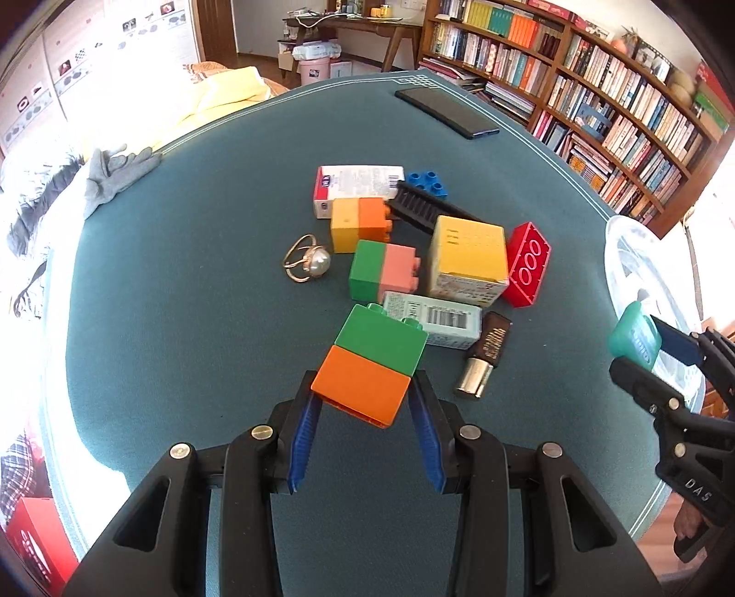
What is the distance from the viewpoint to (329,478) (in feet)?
0.485

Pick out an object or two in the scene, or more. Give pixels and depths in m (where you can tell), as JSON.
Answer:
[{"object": "yellow-topped cube", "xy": [469, 262], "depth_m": 0.155}, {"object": "stacked orange-and-green plastic building block", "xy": [375, 363], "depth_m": 0.101}, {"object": "barcode", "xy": [437, 319], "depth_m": 0.170}, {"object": "grey glove", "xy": [115, 172]}, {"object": "black phone", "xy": [446, 113], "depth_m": 0.325}, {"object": "pearl", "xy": [308, 264], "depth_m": 0.195}]

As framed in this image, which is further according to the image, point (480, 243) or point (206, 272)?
point (206, 272)

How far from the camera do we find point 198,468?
6.1 centimetres

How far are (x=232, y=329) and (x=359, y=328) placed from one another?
0.411 ft

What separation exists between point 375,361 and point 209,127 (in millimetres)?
450

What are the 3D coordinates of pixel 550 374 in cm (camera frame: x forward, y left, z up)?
(17.3, -14.1, -5.1)

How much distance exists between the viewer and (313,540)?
0.128 m

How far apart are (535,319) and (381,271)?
0.130 meters

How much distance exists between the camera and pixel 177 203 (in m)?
0.250

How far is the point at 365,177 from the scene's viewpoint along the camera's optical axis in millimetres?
224

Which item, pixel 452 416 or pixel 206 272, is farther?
pixel 206 272

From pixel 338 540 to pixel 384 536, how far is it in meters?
0.028

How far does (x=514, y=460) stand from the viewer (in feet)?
0.215

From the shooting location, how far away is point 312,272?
0.651ft

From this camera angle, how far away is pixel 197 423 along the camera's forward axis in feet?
0.525

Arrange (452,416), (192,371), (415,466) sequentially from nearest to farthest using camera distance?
(452,416), (415,466), (192,371)

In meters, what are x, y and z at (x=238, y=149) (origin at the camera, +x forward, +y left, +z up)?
(0.289, 0.156, 0.197)
